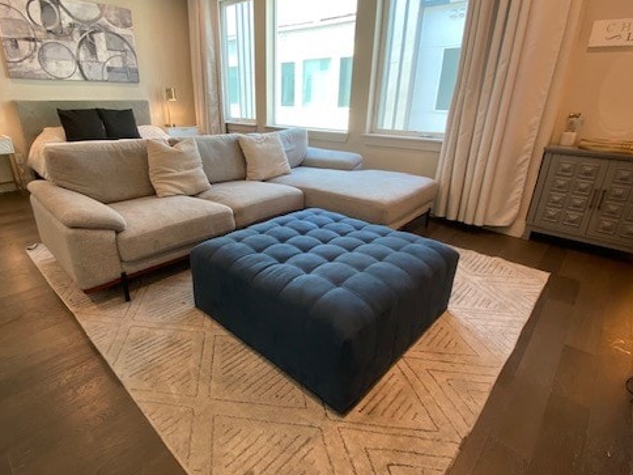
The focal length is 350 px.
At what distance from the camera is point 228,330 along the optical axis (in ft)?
5.53

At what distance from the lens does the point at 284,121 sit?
455 centimetres

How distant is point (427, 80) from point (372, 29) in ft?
2.32

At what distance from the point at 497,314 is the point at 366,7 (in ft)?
9.62

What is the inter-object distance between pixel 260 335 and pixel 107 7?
464 cm

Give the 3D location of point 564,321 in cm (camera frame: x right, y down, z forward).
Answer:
(127, 43, 195)

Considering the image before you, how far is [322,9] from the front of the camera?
3861mm

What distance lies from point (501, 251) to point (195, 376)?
2348 mm

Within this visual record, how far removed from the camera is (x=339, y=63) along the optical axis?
3836 millimetres

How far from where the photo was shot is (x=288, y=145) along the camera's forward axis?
3.33 meters

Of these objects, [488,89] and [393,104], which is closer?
[488,89]

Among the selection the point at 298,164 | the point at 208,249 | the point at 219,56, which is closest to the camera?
the point at 208,249

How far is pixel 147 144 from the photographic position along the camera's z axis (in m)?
2.37

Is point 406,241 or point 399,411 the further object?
point 406,241

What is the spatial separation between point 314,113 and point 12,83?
3358mm

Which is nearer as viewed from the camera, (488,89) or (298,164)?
(488,89)

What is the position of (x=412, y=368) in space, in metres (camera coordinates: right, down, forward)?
(0.40, 0.55, 1.55)

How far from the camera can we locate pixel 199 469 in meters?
1.08

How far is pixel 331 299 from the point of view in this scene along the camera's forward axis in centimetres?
126

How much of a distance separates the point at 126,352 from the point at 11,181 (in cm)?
363

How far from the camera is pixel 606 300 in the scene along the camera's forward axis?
7.11 ft

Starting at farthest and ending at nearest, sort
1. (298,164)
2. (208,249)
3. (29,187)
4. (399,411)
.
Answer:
(298,164) > (29,187) > (208,249) > (399,411)

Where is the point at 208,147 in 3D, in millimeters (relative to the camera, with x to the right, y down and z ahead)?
(-872, -727, 2731)
